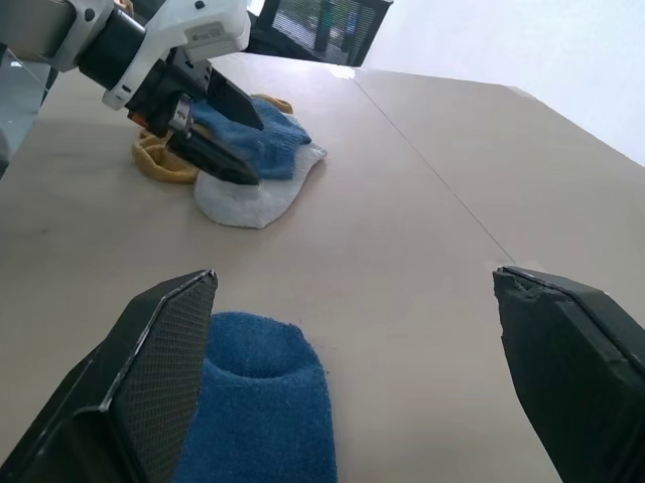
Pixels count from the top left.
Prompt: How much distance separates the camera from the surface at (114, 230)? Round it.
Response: 26 cm

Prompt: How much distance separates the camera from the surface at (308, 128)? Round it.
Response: 44 cm

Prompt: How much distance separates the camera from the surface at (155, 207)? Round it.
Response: 29 cm

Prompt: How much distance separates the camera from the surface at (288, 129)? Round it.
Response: 37 cm

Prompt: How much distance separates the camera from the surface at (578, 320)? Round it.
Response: 7 cm

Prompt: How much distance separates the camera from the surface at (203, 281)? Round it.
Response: 9 cm

